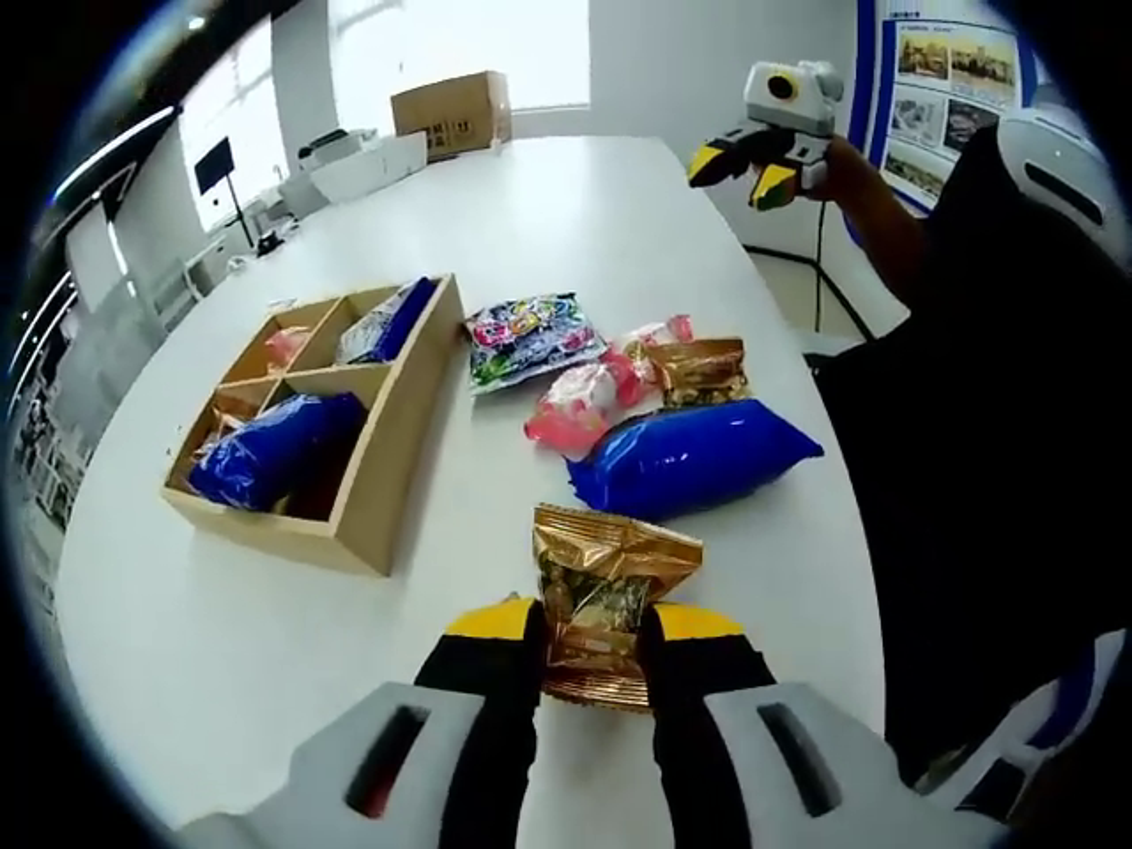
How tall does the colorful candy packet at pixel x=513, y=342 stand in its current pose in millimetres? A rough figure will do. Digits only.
26
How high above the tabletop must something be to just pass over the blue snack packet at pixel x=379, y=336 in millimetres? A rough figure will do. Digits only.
55
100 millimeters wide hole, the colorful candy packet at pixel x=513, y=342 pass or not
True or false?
True.
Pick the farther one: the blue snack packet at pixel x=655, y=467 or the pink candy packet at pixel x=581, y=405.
pink candy packet
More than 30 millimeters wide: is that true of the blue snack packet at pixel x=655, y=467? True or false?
True.
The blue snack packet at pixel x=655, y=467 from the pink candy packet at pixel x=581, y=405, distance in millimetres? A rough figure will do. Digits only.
57
